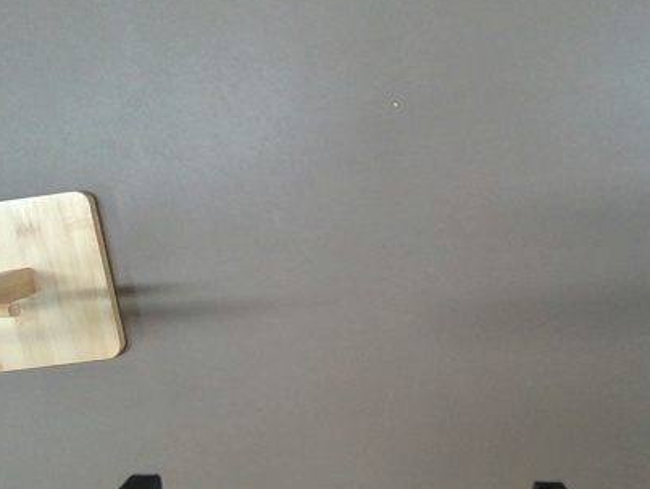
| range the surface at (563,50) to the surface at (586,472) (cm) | 40.3 |
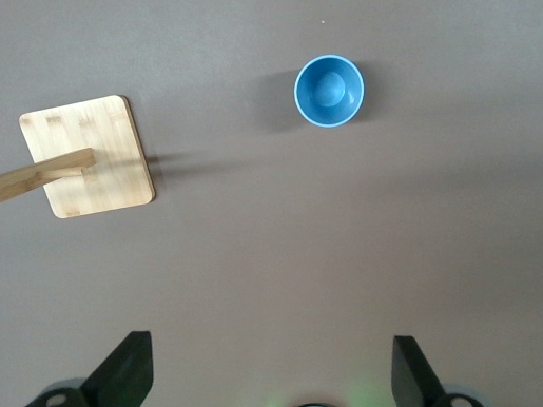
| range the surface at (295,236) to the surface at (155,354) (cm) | 32.7 |
